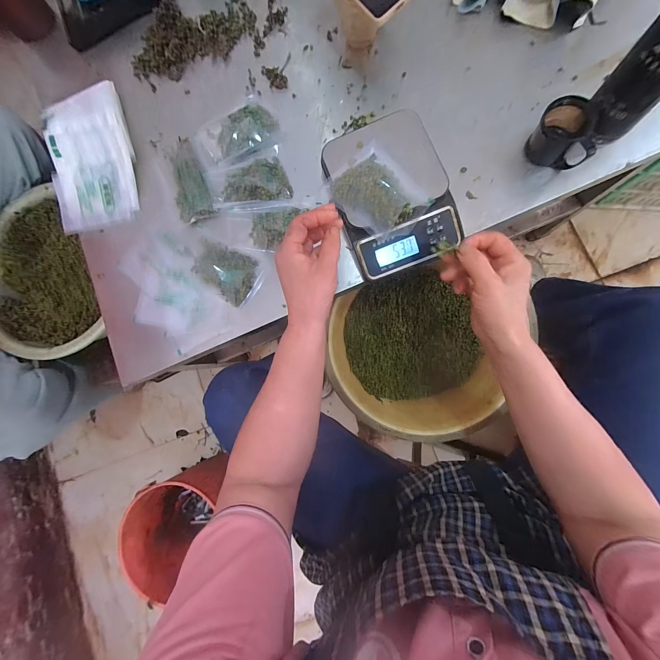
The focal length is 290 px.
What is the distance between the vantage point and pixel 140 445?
97.8 centimetres

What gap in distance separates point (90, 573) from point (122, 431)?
20.18 inches

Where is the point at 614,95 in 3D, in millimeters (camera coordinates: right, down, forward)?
(355, -292, 364)

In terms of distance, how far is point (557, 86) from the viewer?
43.9cm

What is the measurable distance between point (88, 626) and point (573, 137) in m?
1.792

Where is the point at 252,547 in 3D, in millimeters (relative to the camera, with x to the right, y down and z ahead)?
(-69, 192, 257)

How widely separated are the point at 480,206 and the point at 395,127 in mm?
166

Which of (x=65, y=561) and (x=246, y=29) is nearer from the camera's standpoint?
(x=246, y=29)

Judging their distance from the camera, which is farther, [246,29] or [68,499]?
[68,499]

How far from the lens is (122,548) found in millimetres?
696

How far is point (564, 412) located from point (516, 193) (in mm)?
319

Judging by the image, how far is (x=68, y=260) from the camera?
2.126 feet

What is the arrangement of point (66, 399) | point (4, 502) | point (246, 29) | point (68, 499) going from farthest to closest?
point (68, 499), point (4, 502), point (66, 399), point (246, 29)

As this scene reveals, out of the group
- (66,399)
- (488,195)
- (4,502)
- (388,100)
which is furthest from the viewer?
(4,502)

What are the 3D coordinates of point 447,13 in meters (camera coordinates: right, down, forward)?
(0.191, -0.515, 0.476)

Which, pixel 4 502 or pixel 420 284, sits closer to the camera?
pixel 420 284

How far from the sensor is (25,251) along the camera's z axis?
67.4 centimetres

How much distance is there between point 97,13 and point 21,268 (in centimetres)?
53.8

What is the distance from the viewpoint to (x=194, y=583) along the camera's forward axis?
234 mm

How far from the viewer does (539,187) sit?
42.8cm

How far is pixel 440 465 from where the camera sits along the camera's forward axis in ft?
1.392

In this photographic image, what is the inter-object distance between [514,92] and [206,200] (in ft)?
1.701

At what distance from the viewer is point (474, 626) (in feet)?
0.664
